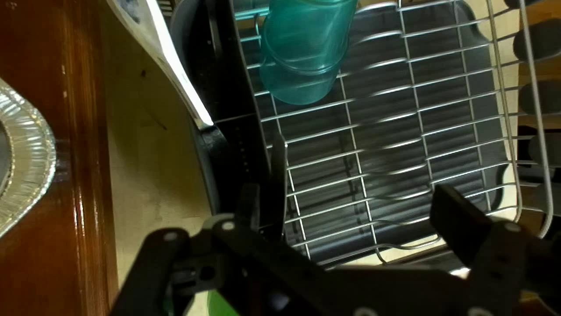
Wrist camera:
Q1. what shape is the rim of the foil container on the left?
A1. It's curved and looks round, with a crimped edge.

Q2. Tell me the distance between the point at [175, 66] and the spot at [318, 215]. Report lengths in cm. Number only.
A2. 25.6

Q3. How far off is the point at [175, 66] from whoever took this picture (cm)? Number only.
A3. 21.4

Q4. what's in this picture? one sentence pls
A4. A wrist camera view of a metal wire dish rack with a teal translucent cup in it, with dark gripper parts along the bottom edge and part of a foil container on a reddish-brown wood surface at the left.

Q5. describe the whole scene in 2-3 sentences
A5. A wire rack over a dark tray takes up much of the right side, with a teal see-through cup at the top and a black holder along the rack's left side. On the left there's a glossy reddish-brown wood surface with the crimped edge of a foil container on it. Black gripper parts stick into view from the bottom, and a bit of something bright green shows there too.

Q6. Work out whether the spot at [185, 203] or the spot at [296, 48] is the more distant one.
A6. spot at [185, 203]

